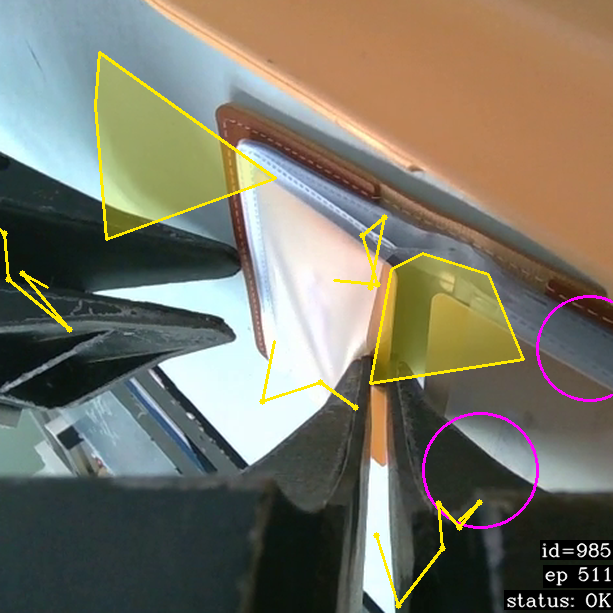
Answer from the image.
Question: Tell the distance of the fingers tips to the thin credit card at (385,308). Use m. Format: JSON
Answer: {"value_m": 0.021}

